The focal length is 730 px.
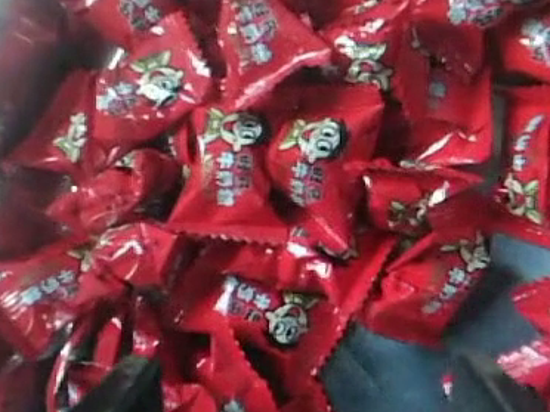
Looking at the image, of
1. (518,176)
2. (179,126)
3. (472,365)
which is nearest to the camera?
(472,365)

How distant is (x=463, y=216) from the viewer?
171 millimetres

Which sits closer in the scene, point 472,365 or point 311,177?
point 472,365

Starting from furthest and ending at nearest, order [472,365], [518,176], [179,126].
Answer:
[179,126]
[518,176]
[472,365]

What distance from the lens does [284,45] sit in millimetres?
172

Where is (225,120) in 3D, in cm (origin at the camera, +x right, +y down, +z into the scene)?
(-1.2, -2.1, 18.0)

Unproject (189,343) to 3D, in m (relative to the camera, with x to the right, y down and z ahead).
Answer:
(-0.023, 0.037, 0.195)

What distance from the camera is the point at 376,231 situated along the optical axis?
180 millimetres

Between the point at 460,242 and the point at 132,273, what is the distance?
8.0 centimetres

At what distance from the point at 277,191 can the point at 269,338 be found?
0.125 feet

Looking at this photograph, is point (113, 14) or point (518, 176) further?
point (113, 14)

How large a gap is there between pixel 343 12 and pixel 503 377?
0.11 m

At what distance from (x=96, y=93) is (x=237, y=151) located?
1.78 inches

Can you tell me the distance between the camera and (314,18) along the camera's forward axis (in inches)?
7.33

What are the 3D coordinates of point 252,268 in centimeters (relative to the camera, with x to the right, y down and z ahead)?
(-0.6, 1.6, 18.4)

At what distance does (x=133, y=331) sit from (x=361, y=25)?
0.315 feet

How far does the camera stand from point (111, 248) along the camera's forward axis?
181 mm

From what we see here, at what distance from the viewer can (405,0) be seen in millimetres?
168

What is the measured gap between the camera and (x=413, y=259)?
17.5cm

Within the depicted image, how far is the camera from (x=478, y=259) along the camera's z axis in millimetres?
172

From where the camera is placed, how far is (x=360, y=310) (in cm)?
17.5

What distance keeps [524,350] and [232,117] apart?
3.63 inches

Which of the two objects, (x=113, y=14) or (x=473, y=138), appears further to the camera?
(x=113, y=14)
